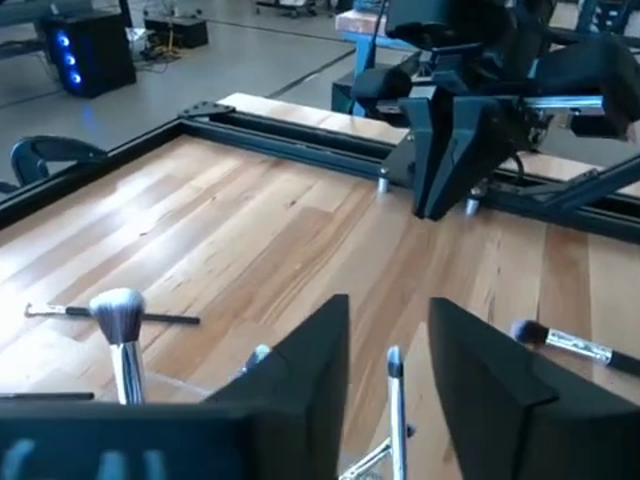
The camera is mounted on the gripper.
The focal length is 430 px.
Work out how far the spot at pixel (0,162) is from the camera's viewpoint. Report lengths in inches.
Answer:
90.3
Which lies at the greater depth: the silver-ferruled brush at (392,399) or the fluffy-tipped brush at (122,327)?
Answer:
fluffy-tipped brush
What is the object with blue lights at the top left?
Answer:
A black computer tower
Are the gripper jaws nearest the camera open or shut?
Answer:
Open
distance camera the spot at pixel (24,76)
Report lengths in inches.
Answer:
129.9
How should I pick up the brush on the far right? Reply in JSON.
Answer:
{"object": "brush on the far right", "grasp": "by the handle or metal ferrule", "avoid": "squashing the bristles", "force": "gentle"}
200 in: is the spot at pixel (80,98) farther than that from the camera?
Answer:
no
